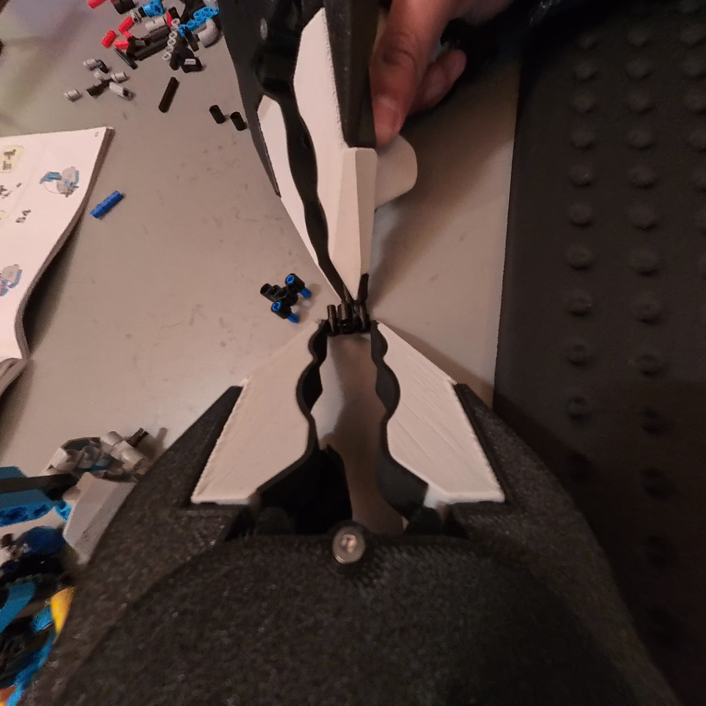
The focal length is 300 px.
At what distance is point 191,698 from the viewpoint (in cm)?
3.7

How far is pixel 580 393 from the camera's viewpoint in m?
0.116

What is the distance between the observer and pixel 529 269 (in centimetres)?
13.6

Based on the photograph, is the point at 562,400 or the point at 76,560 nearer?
the point at 562,400

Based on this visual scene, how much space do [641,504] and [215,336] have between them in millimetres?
201

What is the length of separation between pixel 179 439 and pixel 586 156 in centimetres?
20.4

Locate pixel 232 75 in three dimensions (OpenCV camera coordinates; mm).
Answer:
(-91, -209, 224)

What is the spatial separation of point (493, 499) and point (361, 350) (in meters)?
0.100

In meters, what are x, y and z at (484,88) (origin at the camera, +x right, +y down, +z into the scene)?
(0.082, -0.165, 0.184)

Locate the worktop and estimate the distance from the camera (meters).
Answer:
(172, 267), 0.187 meters

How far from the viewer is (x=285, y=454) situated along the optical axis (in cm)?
7.2

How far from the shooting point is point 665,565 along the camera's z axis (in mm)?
98

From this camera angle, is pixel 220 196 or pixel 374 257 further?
pixel 220 196

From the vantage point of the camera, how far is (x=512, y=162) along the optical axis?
0.164 metres

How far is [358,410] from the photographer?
14.7 cm

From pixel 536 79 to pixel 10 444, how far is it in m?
0.361

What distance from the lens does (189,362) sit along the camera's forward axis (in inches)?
6.61

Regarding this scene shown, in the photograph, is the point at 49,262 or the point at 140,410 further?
the point at 49,262
